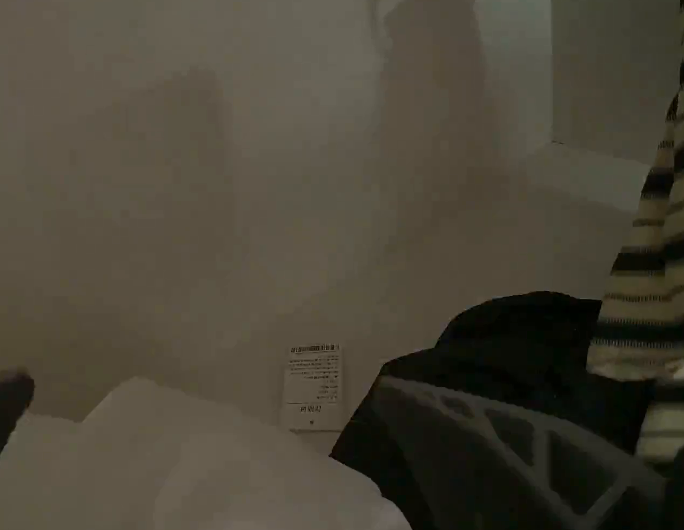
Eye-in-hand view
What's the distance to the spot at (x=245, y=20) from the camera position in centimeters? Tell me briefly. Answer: Roughly 40.3 centimetres.
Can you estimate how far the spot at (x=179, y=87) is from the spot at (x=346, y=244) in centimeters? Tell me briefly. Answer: Around 25.8 centimetres.
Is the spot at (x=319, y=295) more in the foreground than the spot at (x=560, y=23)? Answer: yes
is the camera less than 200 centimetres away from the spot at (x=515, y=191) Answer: yes
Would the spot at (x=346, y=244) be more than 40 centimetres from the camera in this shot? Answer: yes
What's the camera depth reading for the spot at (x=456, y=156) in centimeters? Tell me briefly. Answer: Maybe 64.7 centimetres.
